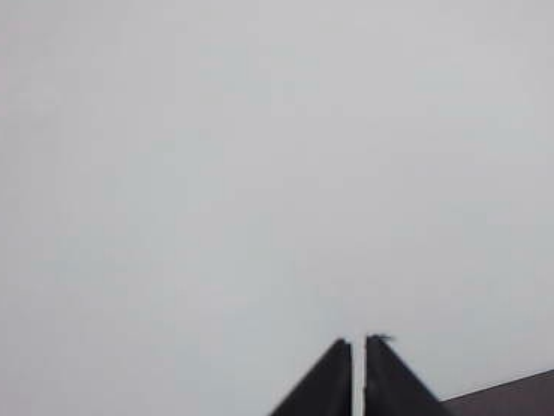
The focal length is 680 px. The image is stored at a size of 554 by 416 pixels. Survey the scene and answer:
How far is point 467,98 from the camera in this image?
69.1 centimetres

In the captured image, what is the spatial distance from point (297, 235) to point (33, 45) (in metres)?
0.362

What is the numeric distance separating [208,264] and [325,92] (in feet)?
0.780

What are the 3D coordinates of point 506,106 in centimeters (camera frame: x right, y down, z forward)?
(23.9, -10.5, 68.2)

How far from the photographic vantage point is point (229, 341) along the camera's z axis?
0.800 m

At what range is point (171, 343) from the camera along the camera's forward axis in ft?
2.680

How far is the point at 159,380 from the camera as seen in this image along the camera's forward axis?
2.718 ft

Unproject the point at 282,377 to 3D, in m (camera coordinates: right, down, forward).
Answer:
(0.007, 0.197, 0.793)

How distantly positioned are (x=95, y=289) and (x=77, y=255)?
4.5 centimetres

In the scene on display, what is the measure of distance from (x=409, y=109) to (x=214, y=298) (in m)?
0.309

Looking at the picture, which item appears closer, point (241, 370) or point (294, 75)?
point (294, 75)

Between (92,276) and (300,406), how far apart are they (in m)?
0.760

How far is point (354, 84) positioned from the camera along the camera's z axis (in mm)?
717

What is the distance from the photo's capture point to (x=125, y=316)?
0.824 meters

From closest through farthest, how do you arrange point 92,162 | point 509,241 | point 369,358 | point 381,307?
point 369,358, point 509,241, point 381,307, point 92,162

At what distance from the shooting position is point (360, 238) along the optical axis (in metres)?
0.742

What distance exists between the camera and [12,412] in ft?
2.871

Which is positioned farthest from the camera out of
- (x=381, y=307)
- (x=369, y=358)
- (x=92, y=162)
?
(x=92, y=162)

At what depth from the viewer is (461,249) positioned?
71.7cm

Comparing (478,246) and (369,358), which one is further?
(478,246)

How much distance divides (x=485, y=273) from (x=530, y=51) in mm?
239

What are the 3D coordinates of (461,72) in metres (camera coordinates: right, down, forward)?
(0.192, -0.142, 0.688)
